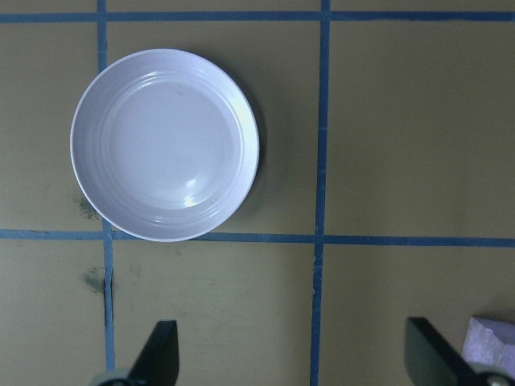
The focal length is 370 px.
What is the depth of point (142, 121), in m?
0.407
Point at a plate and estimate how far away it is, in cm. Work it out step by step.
Position in the image: (166, 145)
Edges: (164, 49), (164, 241)
Apparent size = 241 − 49 = 192 px
Real size ≈ 19.9 cm
Depth = focal length × real size / apparent size = 370 × 19.9 / 192 = 38.3 cm
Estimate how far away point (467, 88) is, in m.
0.394
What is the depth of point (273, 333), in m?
0.429
